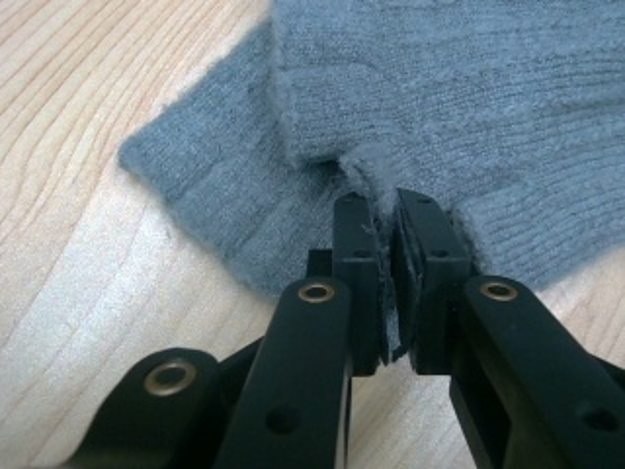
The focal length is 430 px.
Between the spot at pixel (223, 61) and the spot at pixel (372, 126), the one that lies farther from the camera is the spot at pixel (223, 61).
From the glove at pixel (487, 127) to the spot at pixel (362, 90) it is 3.7 centimeters.
The straight-line distance between the spot at pixel (22, 298) and the spot at pixel (223, 61) is 8.7 centimeters.
